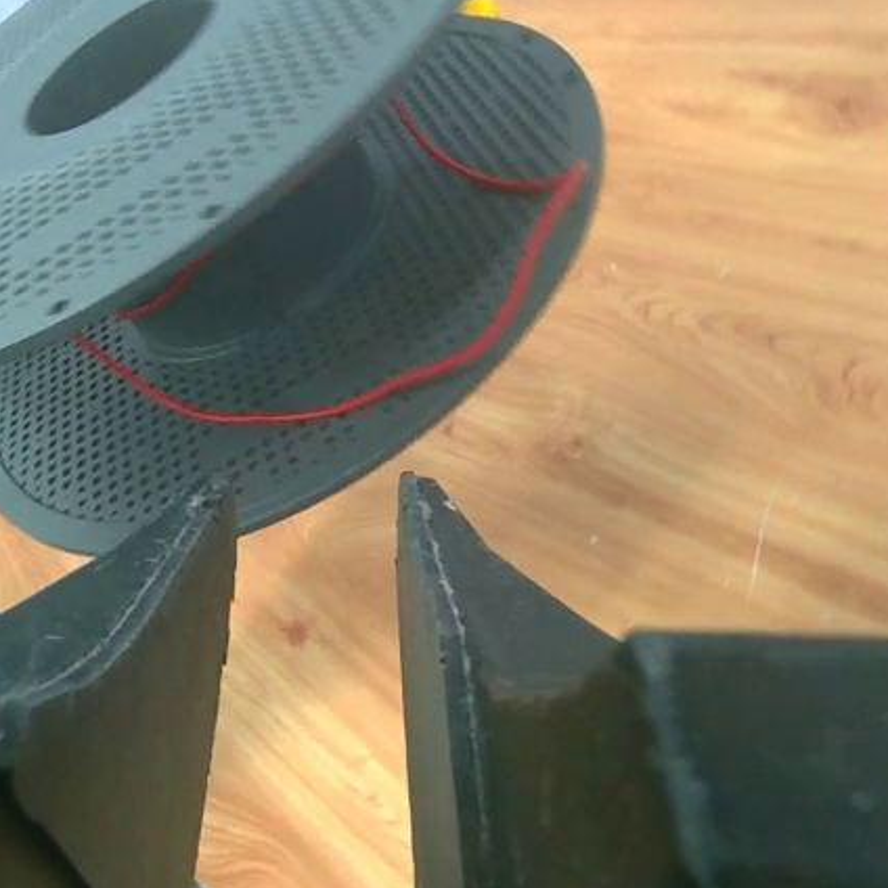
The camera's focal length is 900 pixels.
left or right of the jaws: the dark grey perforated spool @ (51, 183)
Left.
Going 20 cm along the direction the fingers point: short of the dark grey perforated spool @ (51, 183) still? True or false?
False.
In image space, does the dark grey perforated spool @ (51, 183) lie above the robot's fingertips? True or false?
True.
